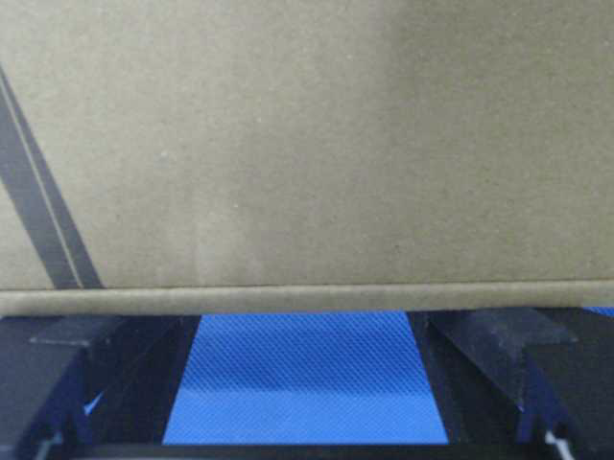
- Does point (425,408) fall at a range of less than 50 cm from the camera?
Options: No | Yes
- Yes
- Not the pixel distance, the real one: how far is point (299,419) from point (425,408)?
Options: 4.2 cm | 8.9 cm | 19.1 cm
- 4.2 cm
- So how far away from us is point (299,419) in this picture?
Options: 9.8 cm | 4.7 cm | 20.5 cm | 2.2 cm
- 20.5 cm
